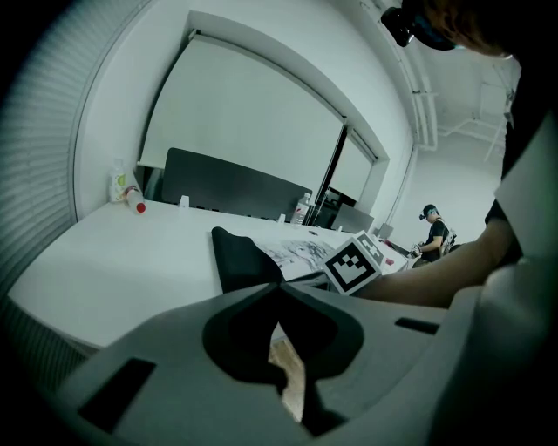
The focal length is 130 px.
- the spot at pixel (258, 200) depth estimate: 68.9 centimetres
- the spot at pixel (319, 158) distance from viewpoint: 97.7 centimetres
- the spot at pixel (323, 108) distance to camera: 80.1 centimetres
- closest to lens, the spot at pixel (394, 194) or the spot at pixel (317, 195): the spot at pixel (317, 195)
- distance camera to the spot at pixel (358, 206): 162.4 centimetres
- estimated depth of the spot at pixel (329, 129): 90.1 centimetres
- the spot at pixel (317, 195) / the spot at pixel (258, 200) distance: 64.6 centimetres
